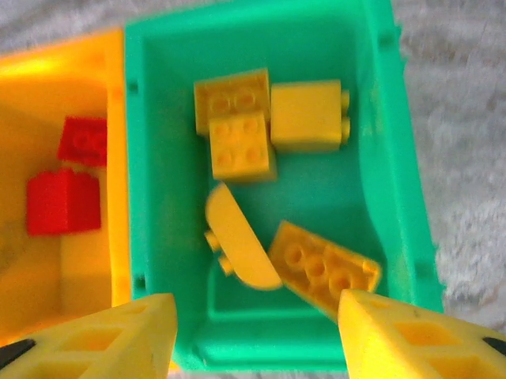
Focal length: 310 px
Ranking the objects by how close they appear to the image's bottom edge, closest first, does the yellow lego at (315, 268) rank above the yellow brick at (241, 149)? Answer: Yes
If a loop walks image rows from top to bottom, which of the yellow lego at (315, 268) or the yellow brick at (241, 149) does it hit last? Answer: The yellow lego
